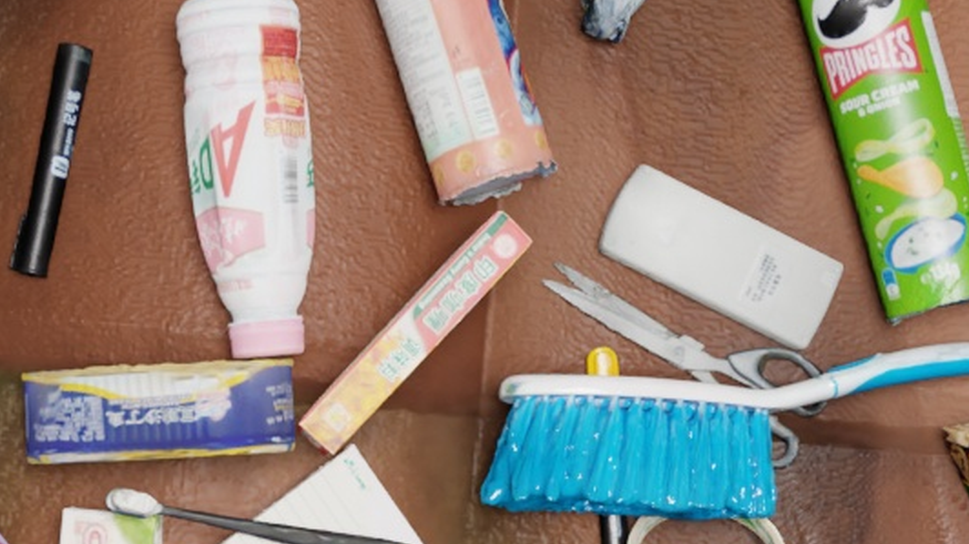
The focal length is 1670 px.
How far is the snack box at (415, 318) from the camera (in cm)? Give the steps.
Opposite edges: (517, 222), (311, 442)
Physical size across the line of sight ≈ 16.3 cm
Size in pixels = √((517 − 311)² + (442 − 222)²) = 301 px
Depth = focal length × physical size ÷ size in pixels = 1670 × 16.3 ÷ 301 = 90.4 cm
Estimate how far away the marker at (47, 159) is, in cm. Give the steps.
Opposite edges: (77, 44), (26, 276)
Physical size across the line of sight ≈ 13.2 cm
Size in pixels = √((77 − 26)² + (276 − 44)²) = 238 px
Depth = focal length × physical size ÷ size in pixels = 1670 × 13.2 ÷ 238 = 92.6 cm
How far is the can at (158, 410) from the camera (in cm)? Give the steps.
Opposite edges: (24, 417), (294, 404)
Physical size across the line of sight ≈ 14.3 cm
Size in pixels = √((294 − 24)² + (417 − 404)²) = 270 px
Depth = focal length × physical size ÷ size in pixels = 1670 × 14.3 ÷ 270 = 88.4 cm
